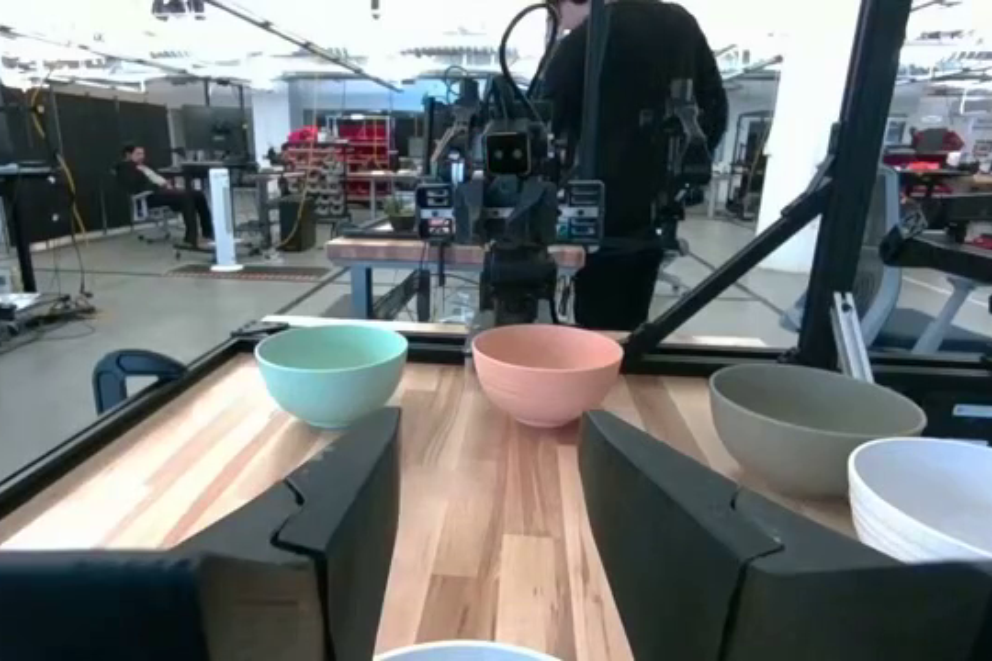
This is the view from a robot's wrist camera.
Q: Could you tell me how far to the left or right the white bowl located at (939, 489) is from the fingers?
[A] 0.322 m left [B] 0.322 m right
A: [B]
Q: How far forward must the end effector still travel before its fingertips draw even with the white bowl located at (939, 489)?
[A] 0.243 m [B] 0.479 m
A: [A]
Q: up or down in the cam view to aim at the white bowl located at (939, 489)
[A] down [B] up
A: [A]
